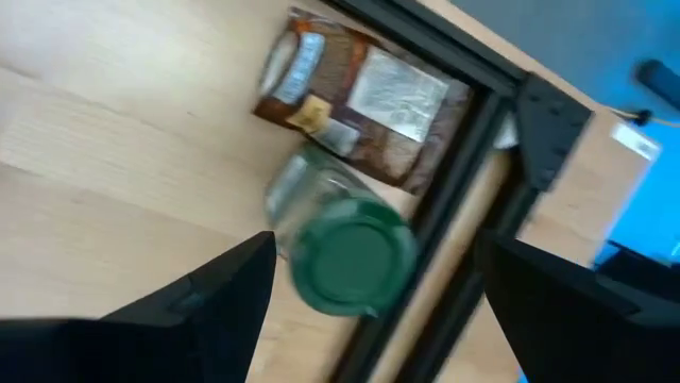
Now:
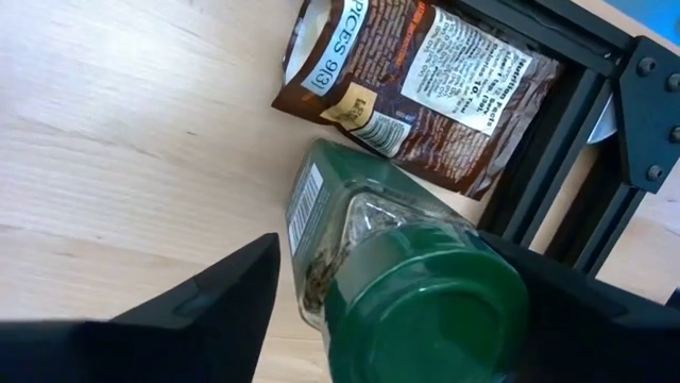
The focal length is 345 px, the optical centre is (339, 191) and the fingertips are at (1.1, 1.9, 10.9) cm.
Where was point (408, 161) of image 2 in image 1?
[357, 159]
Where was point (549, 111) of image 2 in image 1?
[465, 124]
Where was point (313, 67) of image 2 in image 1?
[282, 82]
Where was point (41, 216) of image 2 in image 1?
[61, 168]
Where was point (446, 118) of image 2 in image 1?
[384, 127]
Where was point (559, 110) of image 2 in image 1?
[471, 123]
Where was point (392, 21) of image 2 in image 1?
[340, 54]
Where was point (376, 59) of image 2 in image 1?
[329, 79]
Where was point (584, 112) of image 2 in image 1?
[490, 126]
